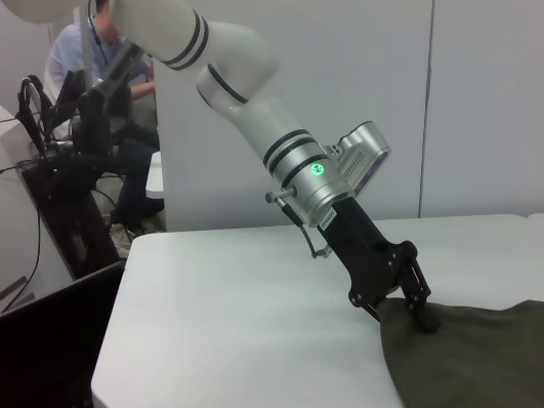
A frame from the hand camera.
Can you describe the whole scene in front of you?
A white robot arm with dark bands and a small green light reaches down from the upper left, its black gripper at the edge of a dark olive cloth on a white table. Pale panels stand behind the table. At the left, a person in a light blue top is partly visible near some dark equipment and cables.
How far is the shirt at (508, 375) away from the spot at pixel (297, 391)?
18.5 centimeters.
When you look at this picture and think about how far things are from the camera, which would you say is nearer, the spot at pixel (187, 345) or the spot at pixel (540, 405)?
The spot at pixel (540, 405).
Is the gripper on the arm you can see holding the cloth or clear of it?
Holding the cloth
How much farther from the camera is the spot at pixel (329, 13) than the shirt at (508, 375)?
32.4 centimeters.
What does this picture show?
A white robot arm with a black gripper is reaching down to a dark olive cloth on a white table.
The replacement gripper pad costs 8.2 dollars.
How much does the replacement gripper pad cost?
8.2 dollars
